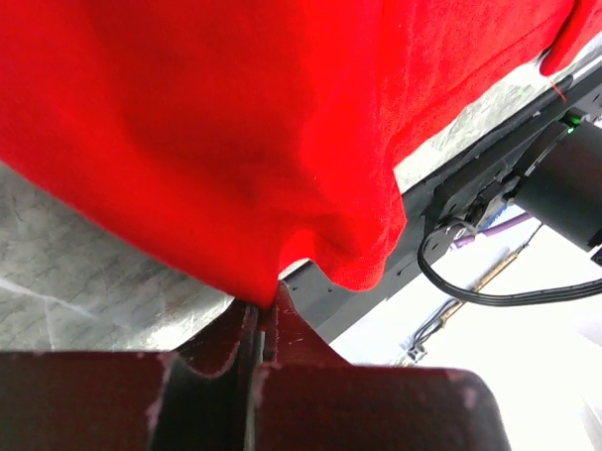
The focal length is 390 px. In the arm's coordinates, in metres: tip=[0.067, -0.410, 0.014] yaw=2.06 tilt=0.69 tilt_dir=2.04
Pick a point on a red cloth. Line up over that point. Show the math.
Red cloth: at (230, 134)
Spot straight below the gripper: (261, 279)
Offset right in the image ≈ -0.008 m
Offset up in the image ≈ 0.072 m
Image right, in the arm's axes = (cos(yaw), sin(yaw)) = (cos(2.06), sin(2.06)) = (-0.470, 0.883)
Image up, in the arm's axes = (-sin(yaw), cos(yaw)) = (-0.883, -0.470)
Move = offset right · image right + offset up · image up = -0.008 · (-0.470, 0.883) + 0.072 · (-0.883, -0.470) = (-0.060, -0.041) m
Goal = tip + move = (0.067, -0.410) + (-0.060, -0.041) = (0.007, -0.451) m
Length of the move = √((-0.060)² + (-0.041)²) = 0.073 m
Already lined up (within 0.02 m)? 0.073 ≥ 0.02, so no
